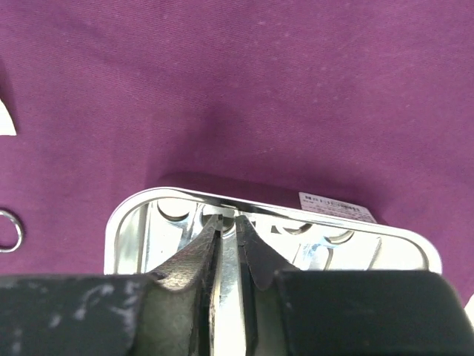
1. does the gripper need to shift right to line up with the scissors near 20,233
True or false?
False.
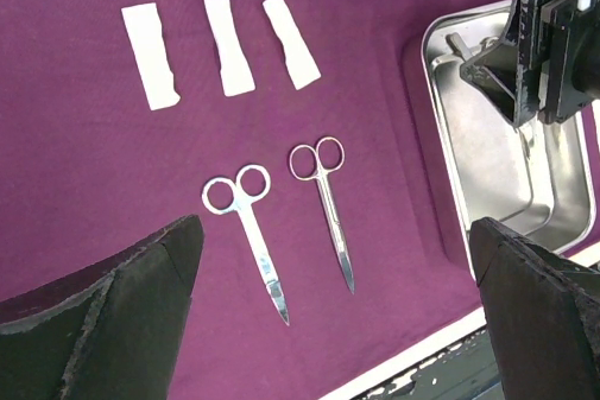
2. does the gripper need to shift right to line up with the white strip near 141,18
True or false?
False.
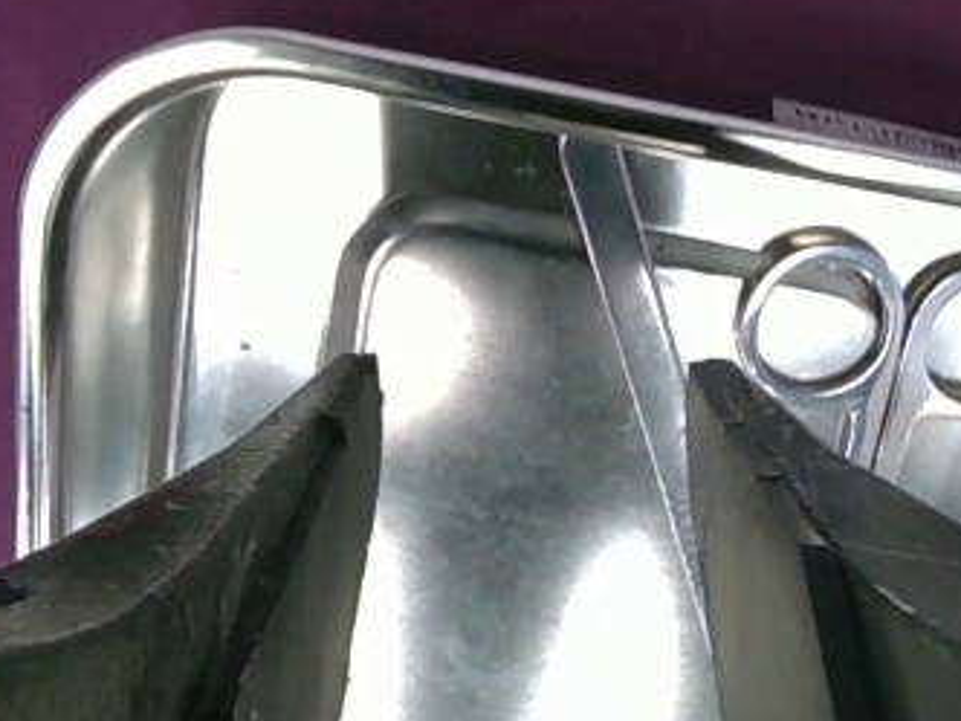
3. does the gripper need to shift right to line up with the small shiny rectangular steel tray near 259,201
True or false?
False.
